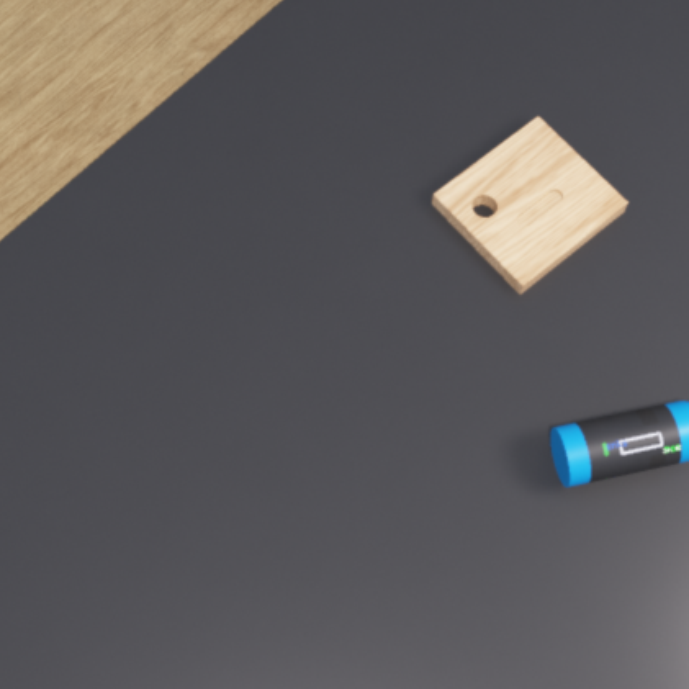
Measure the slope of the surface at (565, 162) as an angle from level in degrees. 0°
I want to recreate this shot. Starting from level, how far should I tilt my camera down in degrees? 68°
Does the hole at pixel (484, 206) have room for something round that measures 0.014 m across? Yes
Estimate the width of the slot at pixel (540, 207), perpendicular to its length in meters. 0.012 m
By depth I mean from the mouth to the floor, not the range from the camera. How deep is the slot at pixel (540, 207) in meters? 0.004 m
